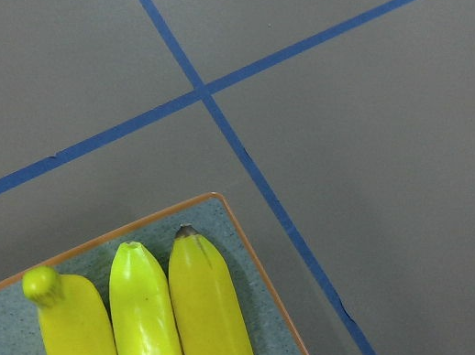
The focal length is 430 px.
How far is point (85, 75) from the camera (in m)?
0.34
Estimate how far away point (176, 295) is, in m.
0.24
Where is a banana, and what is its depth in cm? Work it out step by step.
Location: (75, 327)
Edges: (46, 354), (112, 338)
Size in pixels = sqrt((112 - 46)**2 + (354 - 338)**2) = 68 px
Real size ~ 3.4 cm
Depth = focal length * real size / size in pixels = 430 * 3.4 / 68 = 21.5 cm
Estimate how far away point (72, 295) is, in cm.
21.3
